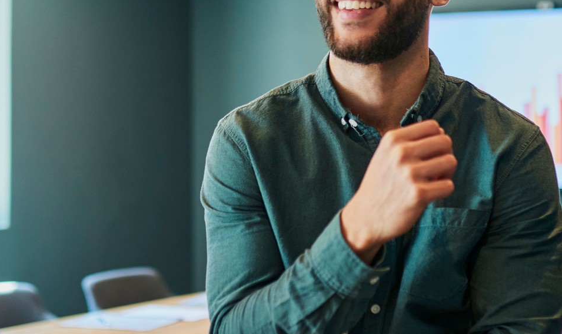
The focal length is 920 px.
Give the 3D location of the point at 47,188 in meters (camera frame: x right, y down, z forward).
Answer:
(-1.32, 0.12, 5.29)

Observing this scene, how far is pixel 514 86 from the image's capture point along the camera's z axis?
5.33 meters

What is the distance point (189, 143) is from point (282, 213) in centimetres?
518

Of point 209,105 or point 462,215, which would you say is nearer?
point 462,215

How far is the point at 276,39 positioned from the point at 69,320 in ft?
10.6

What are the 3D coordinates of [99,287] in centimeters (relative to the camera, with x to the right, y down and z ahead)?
(-77, 51, 399)

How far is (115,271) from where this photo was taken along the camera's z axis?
4.37 meters

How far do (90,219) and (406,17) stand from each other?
178 inches

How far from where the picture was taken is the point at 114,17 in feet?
18.9

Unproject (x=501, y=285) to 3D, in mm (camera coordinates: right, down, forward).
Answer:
(304, 163, 1273)

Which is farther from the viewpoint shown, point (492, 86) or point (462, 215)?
point (492, 86)

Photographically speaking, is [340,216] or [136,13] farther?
[136,13]

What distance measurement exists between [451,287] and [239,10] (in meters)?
5.17

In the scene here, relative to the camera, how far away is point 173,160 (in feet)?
20.6

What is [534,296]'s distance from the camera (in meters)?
1.26

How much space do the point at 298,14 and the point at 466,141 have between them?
4.82 meters

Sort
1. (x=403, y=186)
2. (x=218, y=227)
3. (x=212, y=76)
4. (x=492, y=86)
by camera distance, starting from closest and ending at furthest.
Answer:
(x=403, y=186) → (x=218, y=227) → (x=492, y=86) → (x=212, y=76)

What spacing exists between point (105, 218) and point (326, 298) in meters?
4.74

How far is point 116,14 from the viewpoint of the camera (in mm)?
5773

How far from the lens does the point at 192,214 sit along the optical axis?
646 centimetres

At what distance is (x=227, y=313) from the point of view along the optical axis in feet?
4.11

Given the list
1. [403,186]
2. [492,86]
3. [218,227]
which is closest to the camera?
[403,186]

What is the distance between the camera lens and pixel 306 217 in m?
1.32
